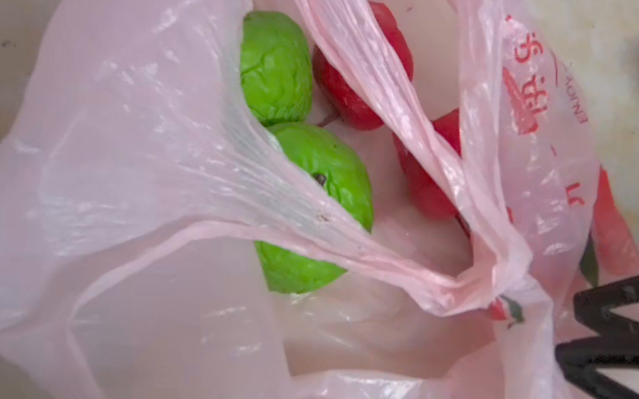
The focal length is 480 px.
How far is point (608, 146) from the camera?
36.9 cm

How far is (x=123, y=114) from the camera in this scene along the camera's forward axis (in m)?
0.121

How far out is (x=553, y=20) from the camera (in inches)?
16.28

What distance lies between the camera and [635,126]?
1.278ft

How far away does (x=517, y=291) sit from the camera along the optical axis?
7.58 inches

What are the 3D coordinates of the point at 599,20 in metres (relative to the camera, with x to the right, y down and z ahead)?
(0.278, -0.165, 0.434)

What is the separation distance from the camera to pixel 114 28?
0.114 meters

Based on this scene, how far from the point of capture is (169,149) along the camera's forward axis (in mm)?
129

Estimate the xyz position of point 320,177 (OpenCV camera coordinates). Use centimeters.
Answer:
(0.2, -0.9, 20.5)

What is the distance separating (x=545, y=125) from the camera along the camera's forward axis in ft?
0.760

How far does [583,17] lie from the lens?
43.0 centimetres

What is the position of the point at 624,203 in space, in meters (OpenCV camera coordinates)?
(0.244, 0.003, 0.349)
